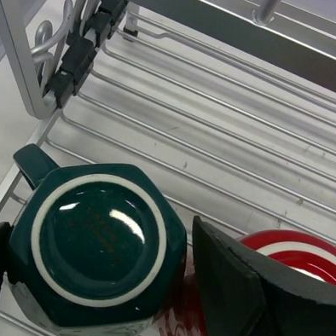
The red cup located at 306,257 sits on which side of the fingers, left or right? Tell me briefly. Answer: To center on the red cup located at 306,257, the arm must translate right.
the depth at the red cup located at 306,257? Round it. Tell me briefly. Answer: The z-distance from the camera to the red cup located at 306,257 is 14 cm.
